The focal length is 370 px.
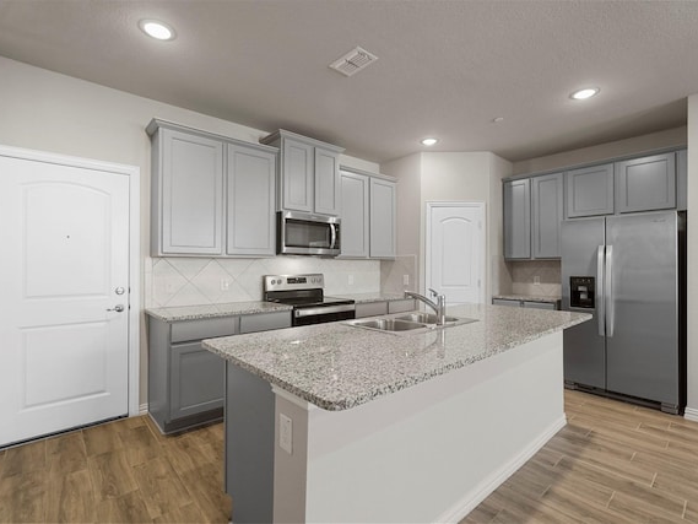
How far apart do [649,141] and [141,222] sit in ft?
16.5

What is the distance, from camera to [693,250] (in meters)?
2.98

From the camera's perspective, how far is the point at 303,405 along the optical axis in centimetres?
121

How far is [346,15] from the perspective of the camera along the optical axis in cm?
205

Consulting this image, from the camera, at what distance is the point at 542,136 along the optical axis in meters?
3.95

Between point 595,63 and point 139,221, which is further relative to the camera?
point 139,221

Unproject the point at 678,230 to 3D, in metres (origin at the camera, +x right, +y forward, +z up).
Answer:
(2.89, 3.19, 0.28)

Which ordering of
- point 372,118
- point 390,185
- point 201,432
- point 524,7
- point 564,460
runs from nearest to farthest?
point 524,7, point 564,460, point 201,432, point 372,118, point 390,185

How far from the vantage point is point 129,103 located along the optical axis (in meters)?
3.03

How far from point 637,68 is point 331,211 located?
2.75m

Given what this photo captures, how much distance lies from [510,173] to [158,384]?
4.66m

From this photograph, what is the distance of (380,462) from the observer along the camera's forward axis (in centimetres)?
144

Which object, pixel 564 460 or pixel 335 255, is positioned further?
pixel 335 255

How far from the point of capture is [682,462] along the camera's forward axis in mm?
2321

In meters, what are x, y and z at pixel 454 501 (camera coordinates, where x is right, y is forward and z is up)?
(0.51, 1.79, -1.16)

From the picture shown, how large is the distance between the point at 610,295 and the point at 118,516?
4024 millimetres

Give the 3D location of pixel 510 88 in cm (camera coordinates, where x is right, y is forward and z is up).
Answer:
(128, 289, 136)

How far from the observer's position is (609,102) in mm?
3096

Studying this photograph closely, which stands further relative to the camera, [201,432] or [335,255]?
[335,255]

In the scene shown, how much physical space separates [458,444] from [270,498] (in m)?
0.92

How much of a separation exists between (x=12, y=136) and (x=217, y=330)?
6.26 ft

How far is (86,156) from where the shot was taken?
284 cm

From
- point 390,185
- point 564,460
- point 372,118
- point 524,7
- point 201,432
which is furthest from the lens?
point 390,185
